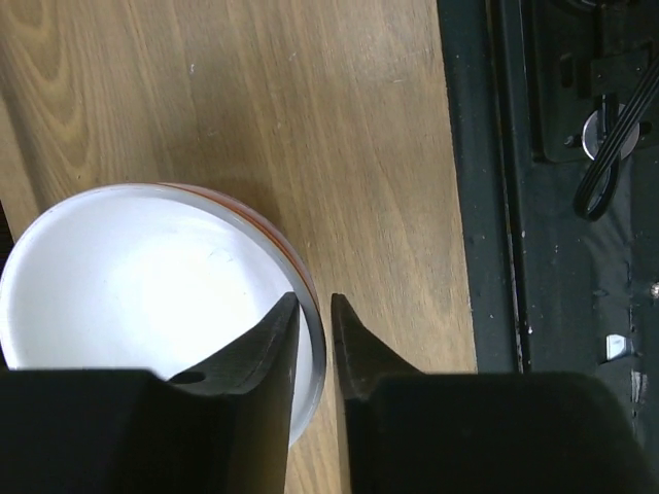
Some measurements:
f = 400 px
**Question:** I'd like to know the distance between the spot at 628,89 and the spot at 565,221. Give it in cm.
**Answer:** 7.2 cm

**Question:** Depth to the spot at 233,115, please. Give it in cm.
**Answer:** 20.0 cm

**Question:** Give the depth of the spot at 628,89 relative to the camera. Give it in cm.
**Answer:** 20.2 cm

**Question:** the depth at the spot at 566,159? Give it in cm.
**Answer:** 21.2 cm

**Question:** Has the spot at 381,298 got more than 10 cm of space between it and the camera? Write 1 for yes and 0 for no.
**Answer:** 1

**Question:** How far off is the spot at 232,49 from the spot at 233,115? Give it in cm.
**Answer:** 3.1 cm

**Question:** How far is the spot at 557,25 from me, looking through this camera? Give it in cm.
**Answer:** 19.5 cm

